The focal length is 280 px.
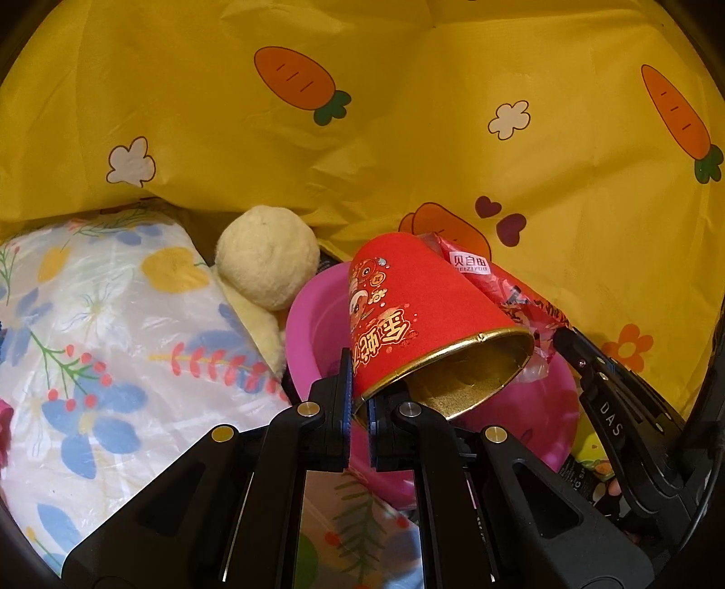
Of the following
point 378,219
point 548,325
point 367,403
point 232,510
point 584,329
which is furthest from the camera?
point 378,219

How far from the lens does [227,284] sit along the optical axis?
328 millimetres

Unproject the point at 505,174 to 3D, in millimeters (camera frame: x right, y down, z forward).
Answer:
(191, -149, 302)

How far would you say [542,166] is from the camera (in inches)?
10.60

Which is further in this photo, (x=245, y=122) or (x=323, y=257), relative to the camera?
(x=323, y=257)

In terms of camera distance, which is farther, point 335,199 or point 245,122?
point 335,199

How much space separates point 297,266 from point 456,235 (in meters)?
0.237

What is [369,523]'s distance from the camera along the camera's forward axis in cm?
13.2

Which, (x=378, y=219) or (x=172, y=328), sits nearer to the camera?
(x=172, y=328)

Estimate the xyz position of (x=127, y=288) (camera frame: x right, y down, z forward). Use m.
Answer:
(-0.226, 0.000, 0.200)

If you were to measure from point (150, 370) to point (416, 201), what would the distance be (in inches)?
15.80

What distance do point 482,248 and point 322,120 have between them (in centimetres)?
31.9

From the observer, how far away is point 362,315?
117mm

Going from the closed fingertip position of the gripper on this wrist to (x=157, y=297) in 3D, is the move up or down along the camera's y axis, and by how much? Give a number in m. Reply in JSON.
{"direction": "up", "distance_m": 0.026}

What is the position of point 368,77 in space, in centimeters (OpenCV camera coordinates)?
(1.5, -33.1, 34.1)

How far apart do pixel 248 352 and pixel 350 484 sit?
0.135 metres

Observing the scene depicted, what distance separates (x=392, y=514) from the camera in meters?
0.140

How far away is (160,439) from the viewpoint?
0.430 ft

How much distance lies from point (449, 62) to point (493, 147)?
0.565 ft

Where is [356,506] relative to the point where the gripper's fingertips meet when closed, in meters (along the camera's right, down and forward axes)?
(-0.001, 0.109, 0.009)

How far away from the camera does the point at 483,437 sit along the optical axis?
6.2 cm

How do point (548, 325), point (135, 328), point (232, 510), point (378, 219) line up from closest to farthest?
point (232, 510)
point (548, 325)
point (135, 328)
point (378, 219)

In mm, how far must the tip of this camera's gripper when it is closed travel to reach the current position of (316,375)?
28

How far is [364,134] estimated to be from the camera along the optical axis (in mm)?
417

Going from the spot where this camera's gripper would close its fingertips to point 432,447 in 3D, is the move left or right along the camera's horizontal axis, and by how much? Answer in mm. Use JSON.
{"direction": "right", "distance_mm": 19}

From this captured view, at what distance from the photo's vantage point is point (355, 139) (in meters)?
0.421

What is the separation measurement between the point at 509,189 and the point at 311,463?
0.368m
